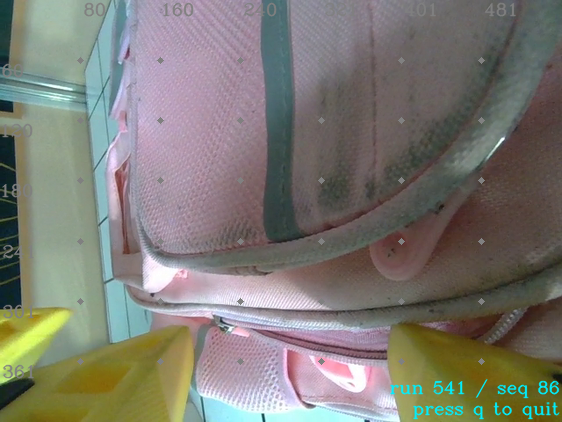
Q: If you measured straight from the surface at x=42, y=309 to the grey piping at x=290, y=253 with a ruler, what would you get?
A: About 7.2 in
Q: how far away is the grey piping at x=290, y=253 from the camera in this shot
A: About 3.6 in
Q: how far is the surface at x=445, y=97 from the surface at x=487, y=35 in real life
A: About 0.5 in
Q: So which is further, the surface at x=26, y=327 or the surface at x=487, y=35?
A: The surface at x=26, y=327
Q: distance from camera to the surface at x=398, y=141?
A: About 3.1 in
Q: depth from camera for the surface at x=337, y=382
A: About 5.8 in
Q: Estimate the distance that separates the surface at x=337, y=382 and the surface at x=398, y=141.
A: About 4.4 in
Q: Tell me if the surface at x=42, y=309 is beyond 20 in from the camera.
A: No
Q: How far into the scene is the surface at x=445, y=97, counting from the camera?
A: About 2.9 in
